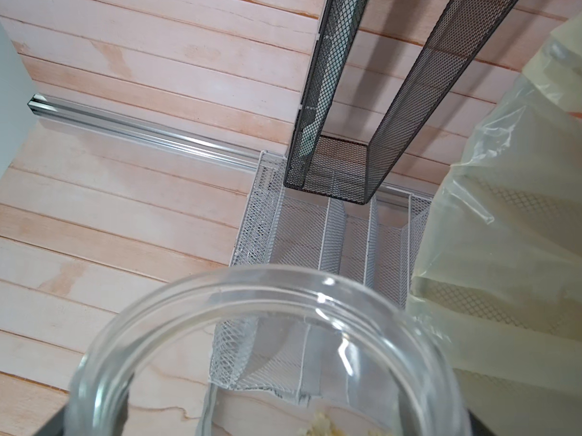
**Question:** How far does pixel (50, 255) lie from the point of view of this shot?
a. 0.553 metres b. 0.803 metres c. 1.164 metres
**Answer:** a

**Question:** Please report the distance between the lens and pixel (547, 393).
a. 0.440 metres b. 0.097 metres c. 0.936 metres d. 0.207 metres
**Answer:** d

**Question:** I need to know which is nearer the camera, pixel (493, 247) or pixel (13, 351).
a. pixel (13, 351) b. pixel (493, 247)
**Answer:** b

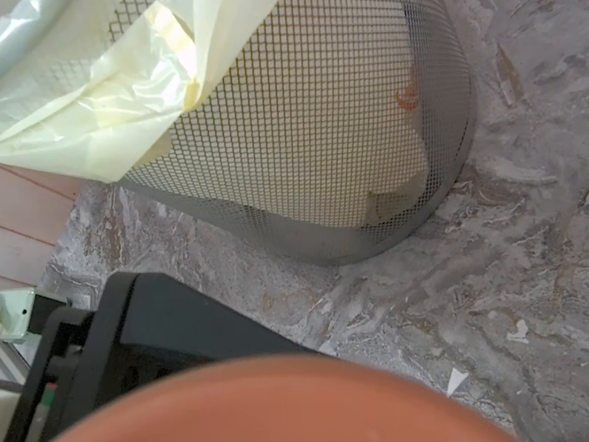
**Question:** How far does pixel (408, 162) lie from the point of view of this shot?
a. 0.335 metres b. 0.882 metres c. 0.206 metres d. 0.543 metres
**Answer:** a

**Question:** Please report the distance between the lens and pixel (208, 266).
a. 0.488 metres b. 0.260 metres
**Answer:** a

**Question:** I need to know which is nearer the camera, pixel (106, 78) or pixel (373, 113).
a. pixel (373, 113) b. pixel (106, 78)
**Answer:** b

